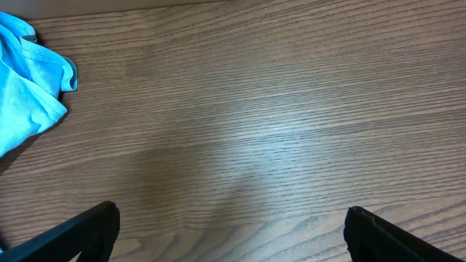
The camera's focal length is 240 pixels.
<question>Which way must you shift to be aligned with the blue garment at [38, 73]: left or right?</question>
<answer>Compared with the jaws, the blue garment at [38, 73] is off to the left.</answer>
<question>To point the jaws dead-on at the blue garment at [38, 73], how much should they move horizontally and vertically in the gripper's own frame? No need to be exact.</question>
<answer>In the gripper's frame, pointing the fingers straight at the blue garment at [38, 73] calls for a shift of 0.19 m left and 0.02 m up.</answer>
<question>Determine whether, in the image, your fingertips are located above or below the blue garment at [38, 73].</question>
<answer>The fingertips appear below the blue garment at [38, 73] in the image.</answer>
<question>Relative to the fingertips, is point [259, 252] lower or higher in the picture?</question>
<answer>In the picture, point [259, 252] appears lower than the fingertips.</answer>
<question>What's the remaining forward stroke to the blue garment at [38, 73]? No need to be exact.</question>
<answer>Measured along the approach axis, the fingertips are short of the blue garment at [38, 73] by 0.16 m.</answer>
